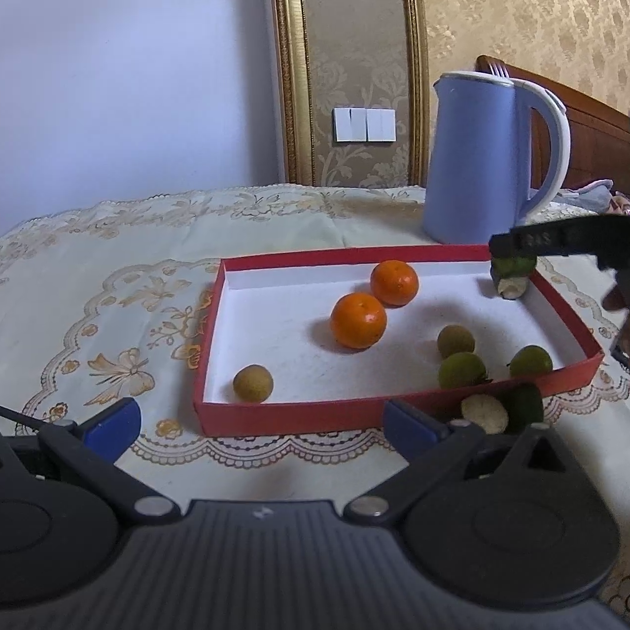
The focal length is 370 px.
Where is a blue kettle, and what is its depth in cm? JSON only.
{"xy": [479, 165], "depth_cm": 36.6}
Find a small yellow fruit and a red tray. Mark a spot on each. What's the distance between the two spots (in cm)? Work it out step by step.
Small yellow fruit: pixel (252, 383), depth ≈ 23.3 cm
Red tray: pixel (271, 305), depth ≈ 34.6 cm
Offset across the image ≈ 5.3 cm
Depth offset = 34.6 - 23.3 = 11.3 cm
Total distance = √(offset across the image² + depth offset²) = √(5.3² + 11.3²) = 12.5 cm
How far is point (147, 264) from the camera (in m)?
0.446
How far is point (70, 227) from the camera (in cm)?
61.4
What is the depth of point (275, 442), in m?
0.220
